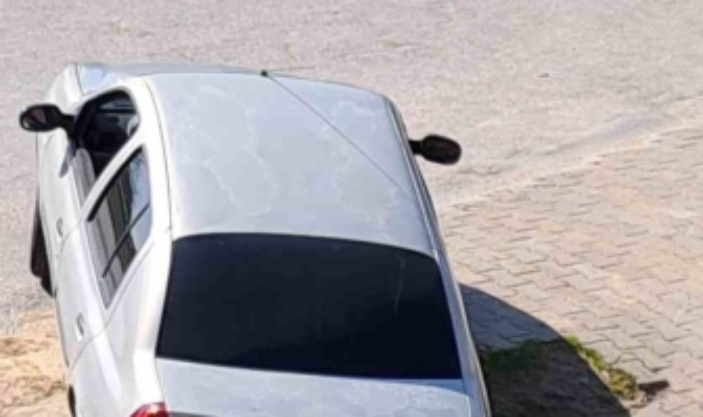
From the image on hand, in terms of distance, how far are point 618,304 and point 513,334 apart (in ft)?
2.56

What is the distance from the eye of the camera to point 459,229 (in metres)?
10.7

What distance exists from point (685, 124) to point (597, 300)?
3.00m

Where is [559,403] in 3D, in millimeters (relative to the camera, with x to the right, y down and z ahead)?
(1012, 945, 9081)

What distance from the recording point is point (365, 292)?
734 cm

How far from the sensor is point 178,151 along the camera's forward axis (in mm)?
7827

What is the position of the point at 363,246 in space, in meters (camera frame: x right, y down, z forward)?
(0.05, 0.15, 7.47)

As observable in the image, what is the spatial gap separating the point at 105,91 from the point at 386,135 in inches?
56.1

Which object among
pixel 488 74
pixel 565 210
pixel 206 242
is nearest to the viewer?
pixel 206 242

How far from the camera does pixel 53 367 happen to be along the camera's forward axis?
28.8ft

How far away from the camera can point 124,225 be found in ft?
25.5

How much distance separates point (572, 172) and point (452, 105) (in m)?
1.25

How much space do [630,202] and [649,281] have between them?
1104mm

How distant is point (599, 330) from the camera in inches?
381

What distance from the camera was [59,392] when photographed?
27.7 feet

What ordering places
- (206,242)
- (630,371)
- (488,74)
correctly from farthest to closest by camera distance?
(488,74) > (630,371) > (206,242)

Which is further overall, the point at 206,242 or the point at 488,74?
the point at 488,74

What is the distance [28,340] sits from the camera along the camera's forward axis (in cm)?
909

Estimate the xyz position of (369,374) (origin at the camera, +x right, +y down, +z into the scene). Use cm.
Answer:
(7, 63, 710)

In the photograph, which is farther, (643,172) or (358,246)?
(643,172)

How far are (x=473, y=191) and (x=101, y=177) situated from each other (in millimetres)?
3587

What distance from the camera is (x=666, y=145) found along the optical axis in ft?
40.0
